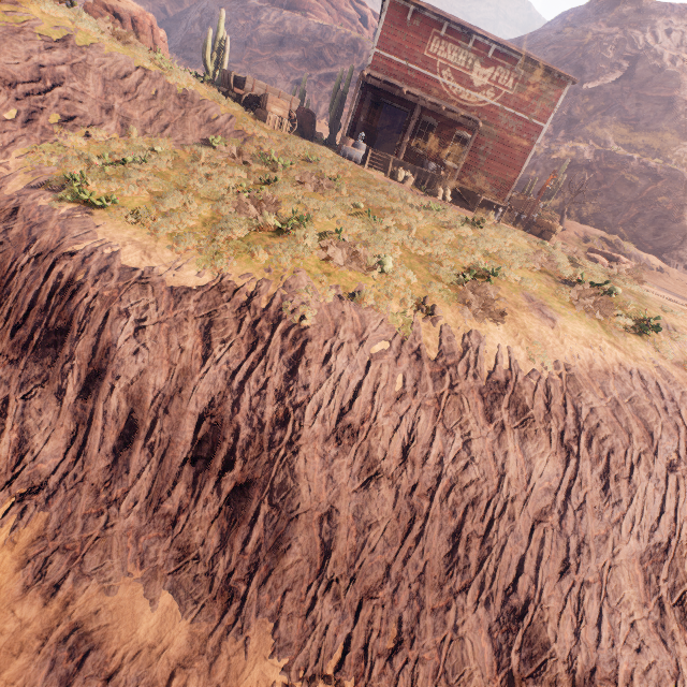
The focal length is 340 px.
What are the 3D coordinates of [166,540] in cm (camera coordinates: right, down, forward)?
(-338, 377, 658)

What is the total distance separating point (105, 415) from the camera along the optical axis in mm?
6684

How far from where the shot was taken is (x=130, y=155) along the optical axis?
10.8 meters

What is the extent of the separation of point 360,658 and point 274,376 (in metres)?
5.20

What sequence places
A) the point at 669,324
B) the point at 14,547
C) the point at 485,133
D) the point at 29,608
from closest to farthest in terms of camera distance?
the point at 29,608
the point at 14,547
the point at 669,324
the point at 485,133

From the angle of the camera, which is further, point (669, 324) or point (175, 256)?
point (669, 324)

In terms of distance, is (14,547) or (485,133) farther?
(485,133)

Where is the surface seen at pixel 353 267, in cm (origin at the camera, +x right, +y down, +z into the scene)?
(23, -172, 779)

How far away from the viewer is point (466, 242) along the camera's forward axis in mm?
11562

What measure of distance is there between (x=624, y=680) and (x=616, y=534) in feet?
7.75

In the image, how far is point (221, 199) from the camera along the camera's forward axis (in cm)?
972

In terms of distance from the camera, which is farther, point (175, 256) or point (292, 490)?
point (175, 256)

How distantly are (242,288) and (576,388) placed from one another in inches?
306

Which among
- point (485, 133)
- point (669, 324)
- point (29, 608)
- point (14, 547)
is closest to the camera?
point (29, 608)

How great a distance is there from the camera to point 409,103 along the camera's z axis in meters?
18.1

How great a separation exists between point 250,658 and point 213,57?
28929 mm

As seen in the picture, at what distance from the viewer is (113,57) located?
11852 mm

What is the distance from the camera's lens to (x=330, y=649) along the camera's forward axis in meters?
6.05

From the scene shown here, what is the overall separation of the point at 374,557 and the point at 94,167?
468 inches

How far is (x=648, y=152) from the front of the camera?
115 feet

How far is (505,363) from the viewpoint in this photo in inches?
299

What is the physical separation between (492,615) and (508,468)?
2.64m

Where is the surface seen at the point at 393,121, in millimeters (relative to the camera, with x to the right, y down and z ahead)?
(3662, -16264, 25203)
